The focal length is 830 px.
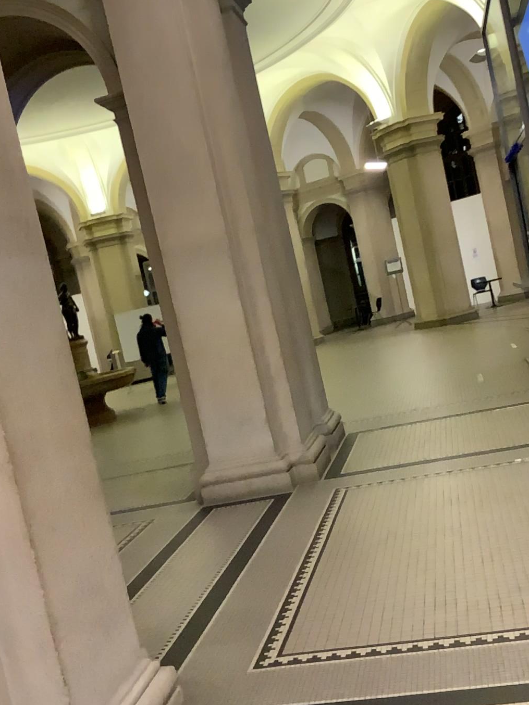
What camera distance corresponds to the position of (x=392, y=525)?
474 cm

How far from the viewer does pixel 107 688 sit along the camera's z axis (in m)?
2.52

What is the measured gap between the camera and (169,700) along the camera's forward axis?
293 cm

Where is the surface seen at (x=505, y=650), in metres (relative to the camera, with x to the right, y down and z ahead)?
(0.86, 1.06, 2.97)

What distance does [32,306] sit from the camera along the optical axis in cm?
271

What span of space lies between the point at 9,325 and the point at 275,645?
5.81ft

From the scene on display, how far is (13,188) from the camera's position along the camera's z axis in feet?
8.73

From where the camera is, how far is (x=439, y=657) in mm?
3021

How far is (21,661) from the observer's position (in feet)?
7.91

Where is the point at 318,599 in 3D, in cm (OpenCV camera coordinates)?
(25, 114, 386)

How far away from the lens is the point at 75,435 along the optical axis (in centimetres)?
278

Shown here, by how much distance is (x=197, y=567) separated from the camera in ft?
15.5

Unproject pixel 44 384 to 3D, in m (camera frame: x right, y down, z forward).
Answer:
(-0.70, 0.10, 2.64)
